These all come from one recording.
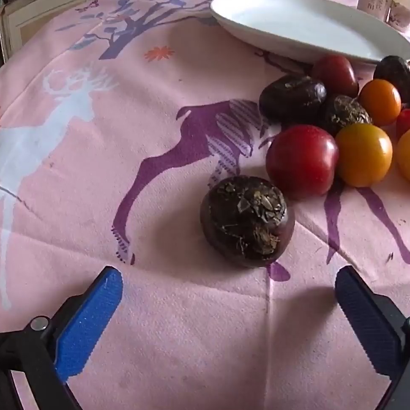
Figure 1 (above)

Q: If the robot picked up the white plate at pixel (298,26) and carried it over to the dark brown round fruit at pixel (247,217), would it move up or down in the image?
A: down
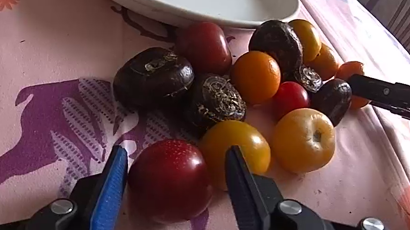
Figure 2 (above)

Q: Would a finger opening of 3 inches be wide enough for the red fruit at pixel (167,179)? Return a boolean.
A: true
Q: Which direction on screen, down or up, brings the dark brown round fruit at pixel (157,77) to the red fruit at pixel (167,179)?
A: down
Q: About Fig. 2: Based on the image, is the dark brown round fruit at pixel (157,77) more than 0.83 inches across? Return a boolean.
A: true
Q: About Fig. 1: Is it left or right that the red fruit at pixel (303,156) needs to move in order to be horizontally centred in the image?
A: left
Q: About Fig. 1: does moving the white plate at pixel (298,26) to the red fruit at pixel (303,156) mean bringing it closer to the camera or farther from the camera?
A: closer
